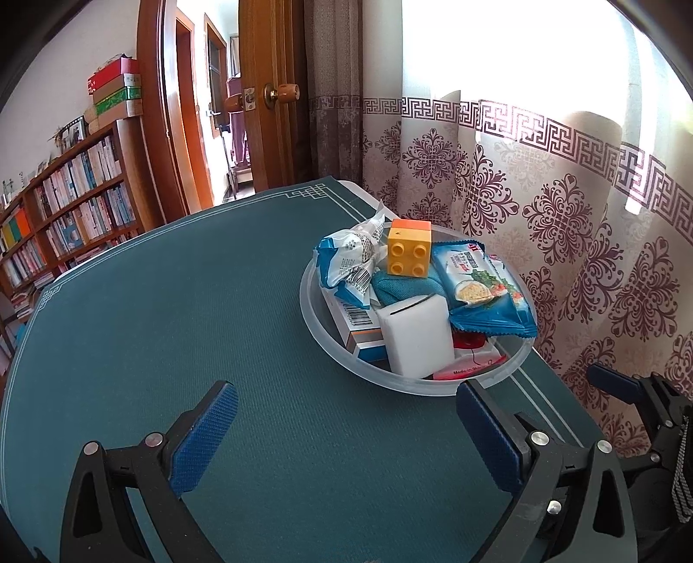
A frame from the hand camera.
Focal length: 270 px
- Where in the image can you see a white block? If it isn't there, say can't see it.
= (x=415, y=342)
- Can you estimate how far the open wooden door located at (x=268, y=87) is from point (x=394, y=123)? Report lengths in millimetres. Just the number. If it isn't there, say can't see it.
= 356
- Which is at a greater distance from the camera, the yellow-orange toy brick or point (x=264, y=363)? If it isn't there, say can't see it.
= point (x=264, y=363)
